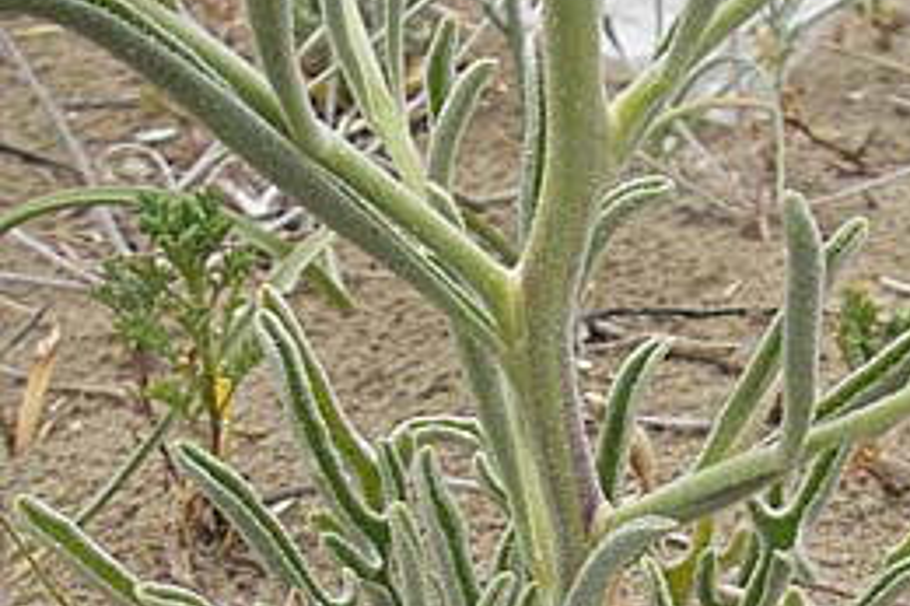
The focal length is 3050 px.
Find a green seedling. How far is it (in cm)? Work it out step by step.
Position in the image: (187, 310)
Endpoints: (169, 194), (211, 450)
Apparent span = sqrt((211 - 169)^2 + (450 - 194)^2) = 259 px
True span: about 5.4 cm
Depth = focal length * true span / apparent span = 3050 * 5.4 / 259 = 63.6 cm
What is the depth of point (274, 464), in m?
0.749
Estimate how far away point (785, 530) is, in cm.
49.4
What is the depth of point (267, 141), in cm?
41.3
